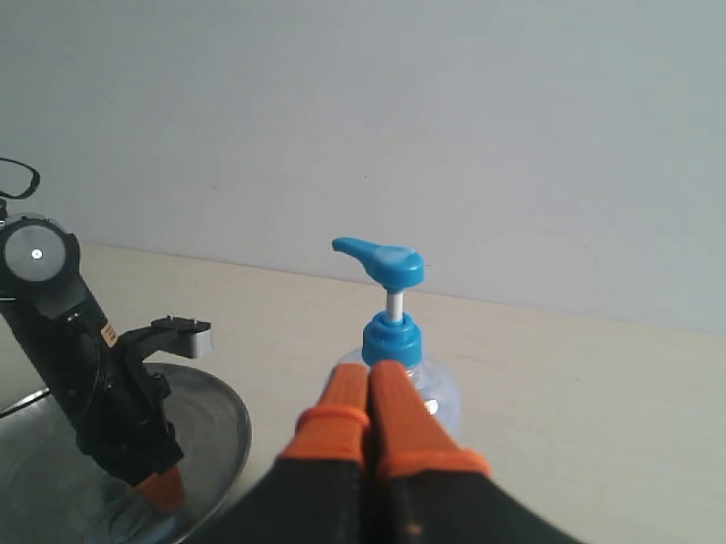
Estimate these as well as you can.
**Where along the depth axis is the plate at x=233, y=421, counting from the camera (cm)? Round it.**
The depth is 56 cm.

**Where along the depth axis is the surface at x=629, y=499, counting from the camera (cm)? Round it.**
The depth is 48 cm.

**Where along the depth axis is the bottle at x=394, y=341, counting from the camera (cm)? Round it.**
The depth is 32 cm.

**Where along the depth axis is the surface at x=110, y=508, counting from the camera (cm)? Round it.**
The depth is 47 cm.

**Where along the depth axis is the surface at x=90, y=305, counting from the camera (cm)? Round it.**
The depth is 39 cm.

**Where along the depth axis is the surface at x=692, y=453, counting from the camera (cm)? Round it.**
The depth is 53 cm.

